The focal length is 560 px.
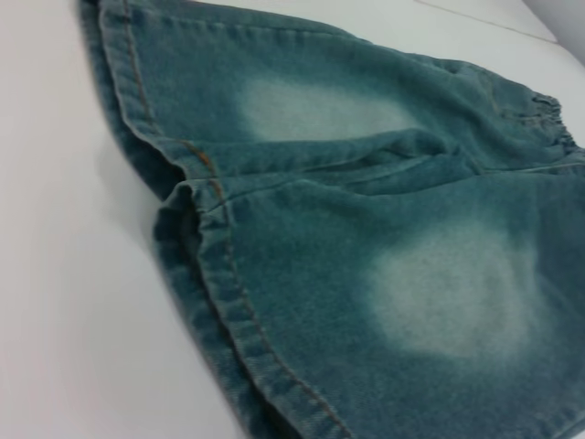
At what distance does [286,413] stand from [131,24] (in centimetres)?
24.4

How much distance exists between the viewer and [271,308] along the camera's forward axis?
9.69 inches

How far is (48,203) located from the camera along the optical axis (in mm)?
236

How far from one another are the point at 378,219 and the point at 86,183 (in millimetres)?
151

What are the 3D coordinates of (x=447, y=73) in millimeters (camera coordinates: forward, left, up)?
(470, -135, 124)

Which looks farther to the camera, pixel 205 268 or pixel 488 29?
pixel 488 29

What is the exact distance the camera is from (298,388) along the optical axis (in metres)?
0.230

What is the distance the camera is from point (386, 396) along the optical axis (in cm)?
24.8

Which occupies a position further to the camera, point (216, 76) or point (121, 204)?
point (216, 76)

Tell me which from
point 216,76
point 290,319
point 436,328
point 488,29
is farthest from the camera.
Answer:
point 488,29

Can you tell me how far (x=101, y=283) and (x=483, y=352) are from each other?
0.652 feet

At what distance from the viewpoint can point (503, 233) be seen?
0.380 m

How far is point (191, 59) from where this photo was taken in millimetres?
350

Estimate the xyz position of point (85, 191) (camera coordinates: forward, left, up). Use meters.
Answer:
(0.249, 0.089, 0.013)

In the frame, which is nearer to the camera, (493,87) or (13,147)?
(13,147)

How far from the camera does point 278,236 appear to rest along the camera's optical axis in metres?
0.265

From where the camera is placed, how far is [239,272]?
246mm

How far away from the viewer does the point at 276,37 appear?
0.412m

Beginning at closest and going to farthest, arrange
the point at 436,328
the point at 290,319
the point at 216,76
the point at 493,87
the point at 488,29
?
1. the point at 290,319
2. the point at 436,328
3. the point at 216,76
4. the point at 493,87
5. the point at 488,29

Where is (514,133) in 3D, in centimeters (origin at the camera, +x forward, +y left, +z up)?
(51.1, -20.7, 8.0)

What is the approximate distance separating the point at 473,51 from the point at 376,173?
38.4 cm

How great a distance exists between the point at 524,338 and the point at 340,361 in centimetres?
13.7

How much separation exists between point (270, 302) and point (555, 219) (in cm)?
28.9
